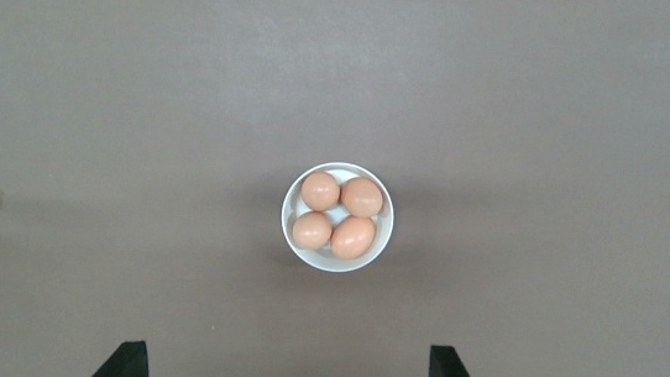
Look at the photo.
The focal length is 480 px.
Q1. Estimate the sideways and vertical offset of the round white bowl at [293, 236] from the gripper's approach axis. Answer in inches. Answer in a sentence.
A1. Shift 0.8 in left and 1.6 in down.

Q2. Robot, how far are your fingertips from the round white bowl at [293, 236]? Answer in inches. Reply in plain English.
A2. Distance from the fingertips to the round white bowl at [293, 236]: 13.9 in.

